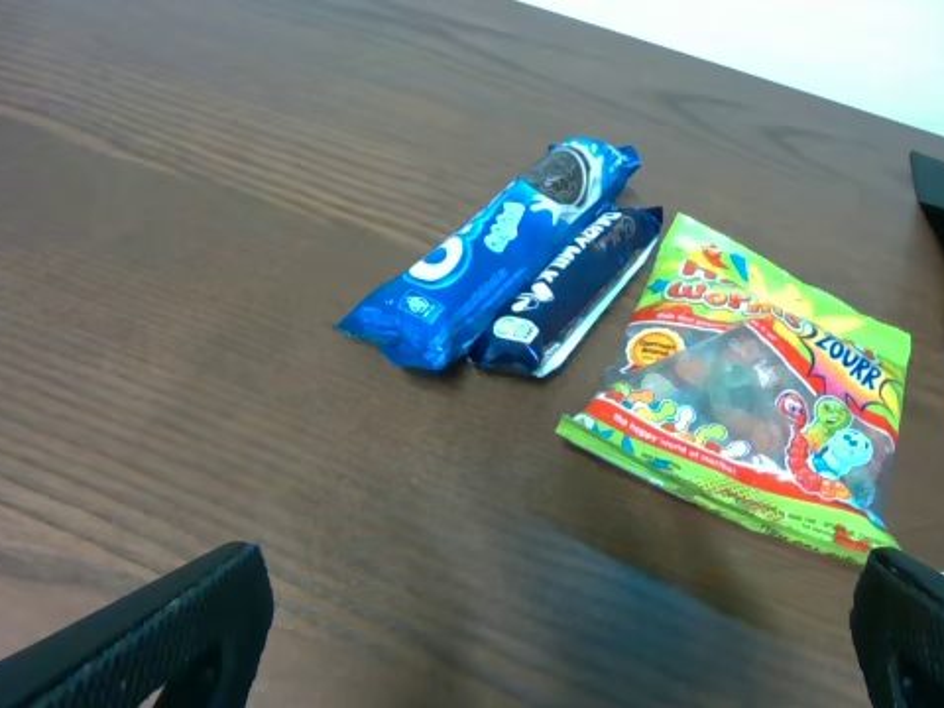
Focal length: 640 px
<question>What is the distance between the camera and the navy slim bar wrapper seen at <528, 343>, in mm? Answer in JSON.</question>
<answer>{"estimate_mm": 262}</answer>
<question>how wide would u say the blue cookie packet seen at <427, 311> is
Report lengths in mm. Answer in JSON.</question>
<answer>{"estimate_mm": 37}</answer>
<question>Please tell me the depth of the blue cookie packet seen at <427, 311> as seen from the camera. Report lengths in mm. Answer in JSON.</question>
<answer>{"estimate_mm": 248}</answer>
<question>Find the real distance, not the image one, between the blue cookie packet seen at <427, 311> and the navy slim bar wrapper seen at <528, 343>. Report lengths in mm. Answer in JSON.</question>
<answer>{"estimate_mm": 43}</answer>
